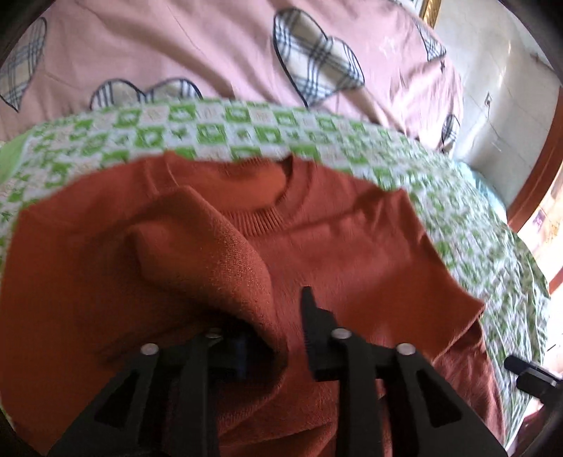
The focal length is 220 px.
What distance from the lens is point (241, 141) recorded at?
26.0 centimetres

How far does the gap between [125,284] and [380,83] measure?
0.549 meters

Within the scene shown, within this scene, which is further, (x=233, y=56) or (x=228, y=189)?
(x=233, y=56)

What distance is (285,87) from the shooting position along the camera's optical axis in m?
0.326

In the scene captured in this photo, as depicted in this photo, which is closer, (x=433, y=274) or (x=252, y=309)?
(x=252, y=309)

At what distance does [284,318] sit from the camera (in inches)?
5.77

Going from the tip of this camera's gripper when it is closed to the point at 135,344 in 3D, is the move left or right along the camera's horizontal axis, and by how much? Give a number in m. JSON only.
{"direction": "left", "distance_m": 0.088}

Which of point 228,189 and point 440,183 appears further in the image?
point 440,183

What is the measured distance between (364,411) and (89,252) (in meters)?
0.193

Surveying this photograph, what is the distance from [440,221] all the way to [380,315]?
23.8cm

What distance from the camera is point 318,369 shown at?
0.065 meters

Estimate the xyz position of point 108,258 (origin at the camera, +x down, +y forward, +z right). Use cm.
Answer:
(1.7, 12.5, -12.4)

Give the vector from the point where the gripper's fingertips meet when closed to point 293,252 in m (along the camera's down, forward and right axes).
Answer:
(-0.021, 0.056, 0.015)

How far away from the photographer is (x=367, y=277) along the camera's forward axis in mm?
187

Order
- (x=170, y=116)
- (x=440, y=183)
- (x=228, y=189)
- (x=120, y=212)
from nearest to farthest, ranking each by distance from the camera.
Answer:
(x=120, y=212) < (x=228, y=189) < (x=170, y=116) < (x=440, y=183)

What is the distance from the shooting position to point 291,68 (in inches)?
11.76

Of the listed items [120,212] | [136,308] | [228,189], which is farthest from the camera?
[228,189]

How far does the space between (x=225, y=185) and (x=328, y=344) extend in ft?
0.540

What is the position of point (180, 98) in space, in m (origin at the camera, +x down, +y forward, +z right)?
(-0.219, 0.270, -0.153)

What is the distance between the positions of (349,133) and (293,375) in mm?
386

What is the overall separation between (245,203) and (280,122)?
18.9 cm

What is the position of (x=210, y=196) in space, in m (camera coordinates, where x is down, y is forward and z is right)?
(-0.036, 0.186, -0.059)

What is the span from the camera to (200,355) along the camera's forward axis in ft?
0.213

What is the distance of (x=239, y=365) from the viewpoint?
0.068 metres

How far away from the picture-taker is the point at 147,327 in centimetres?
11.0

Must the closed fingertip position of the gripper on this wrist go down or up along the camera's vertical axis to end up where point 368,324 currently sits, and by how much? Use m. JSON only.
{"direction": "down", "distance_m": 0.037}

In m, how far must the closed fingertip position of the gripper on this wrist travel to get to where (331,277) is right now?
0.068
